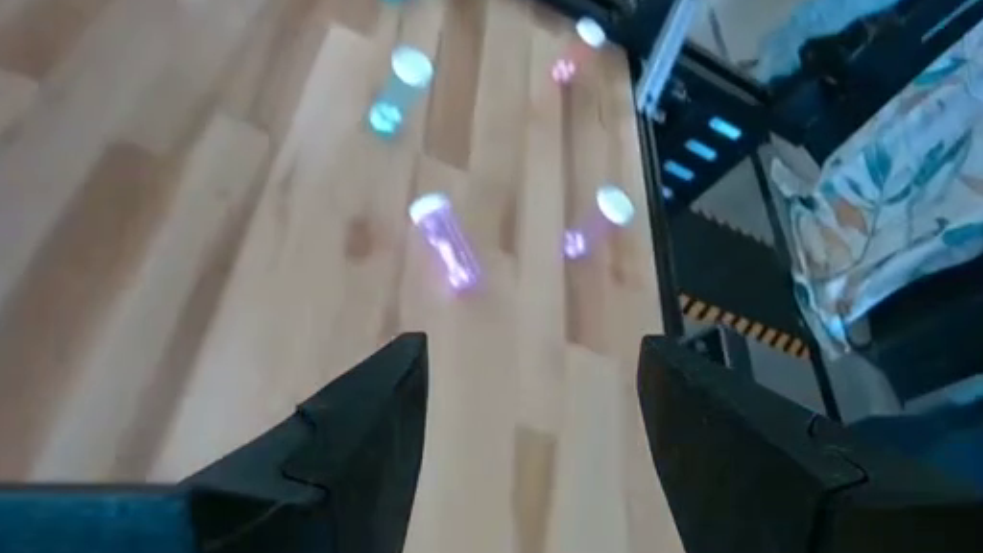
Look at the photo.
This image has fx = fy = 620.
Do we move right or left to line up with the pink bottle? Left
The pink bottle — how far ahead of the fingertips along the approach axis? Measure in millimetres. 310 mm
